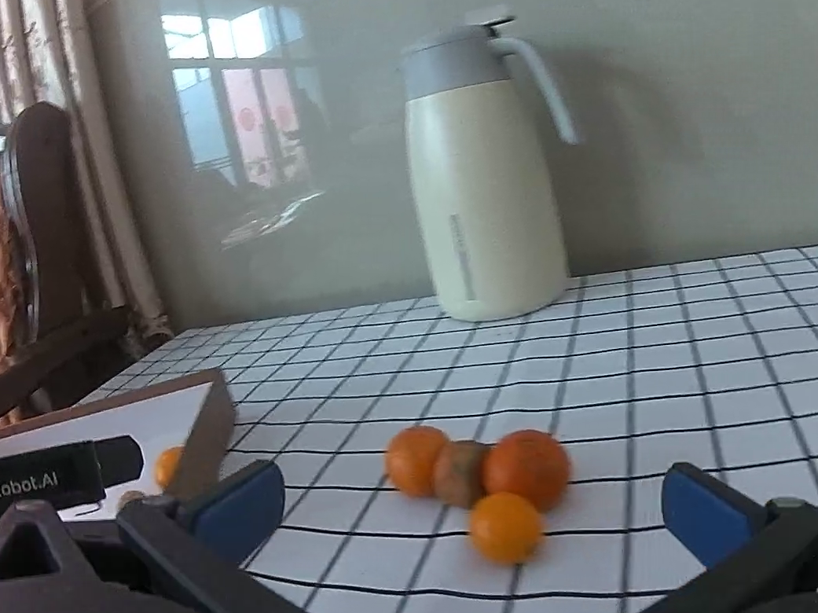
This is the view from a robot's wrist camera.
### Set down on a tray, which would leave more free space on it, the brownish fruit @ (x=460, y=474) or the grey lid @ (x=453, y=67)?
the brownish fruit

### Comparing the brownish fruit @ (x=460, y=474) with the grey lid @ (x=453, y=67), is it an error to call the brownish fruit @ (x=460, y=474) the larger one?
yes

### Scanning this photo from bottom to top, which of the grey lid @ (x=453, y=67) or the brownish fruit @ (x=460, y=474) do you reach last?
the grey lid

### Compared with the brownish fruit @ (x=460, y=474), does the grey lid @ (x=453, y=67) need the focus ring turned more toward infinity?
yes

